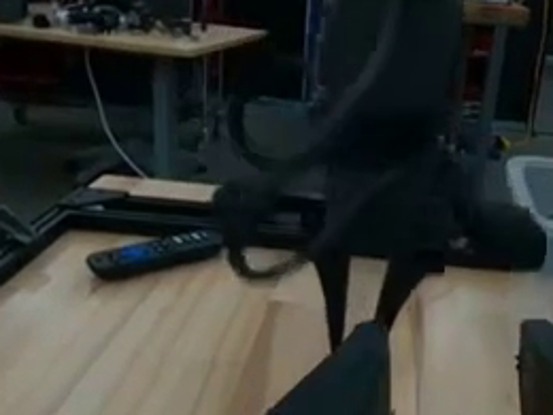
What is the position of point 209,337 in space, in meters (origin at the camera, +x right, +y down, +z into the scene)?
(-0.055, 0.111, 0.600)

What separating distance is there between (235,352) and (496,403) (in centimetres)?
21.7

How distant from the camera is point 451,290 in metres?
0.69

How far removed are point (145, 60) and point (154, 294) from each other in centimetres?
254.0

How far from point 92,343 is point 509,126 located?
351.9 cm

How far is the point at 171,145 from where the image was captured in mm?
3064

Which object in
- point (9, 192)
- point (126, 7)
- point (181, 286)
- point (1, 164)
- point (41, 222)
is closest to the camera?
point (181, 286)

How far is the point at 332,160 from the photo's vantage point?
12.48 inches

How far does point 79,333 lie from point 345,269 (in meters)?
0.31

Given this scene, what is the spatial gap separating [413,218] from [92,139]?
3.63m

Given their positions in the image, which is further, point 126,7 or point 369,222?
point 126,7

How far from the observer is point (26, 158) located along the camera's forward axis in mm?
3515

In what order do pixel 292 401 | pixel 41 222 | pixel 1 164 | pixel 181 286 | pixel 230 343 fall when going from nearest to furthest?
1. pixel 292 401
2. pixel 230 343
3. pixel 181 286
4. pixel 41 222
5. pixel 1 164

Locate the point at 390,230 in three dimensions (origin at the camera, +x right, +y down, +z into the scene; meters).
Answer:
(0.054, 0.011, 0.321)

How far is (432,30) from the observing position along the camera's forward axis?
0.936 ft

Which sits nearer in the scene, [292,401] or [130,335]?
[292,401]

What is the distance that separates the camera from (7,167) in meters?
3.38

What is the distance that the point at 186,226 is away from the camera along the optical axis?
2.588 ft

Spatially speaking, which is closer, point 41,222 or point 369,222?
point 369,222

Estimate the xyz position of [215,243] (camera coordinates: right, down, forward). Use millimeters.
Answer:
(-61, 39, 747)

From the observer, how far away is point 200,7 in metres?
3.29

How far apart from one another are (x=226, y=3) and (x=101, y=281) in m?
3.19

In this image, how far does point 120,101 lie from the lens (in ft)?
10.67
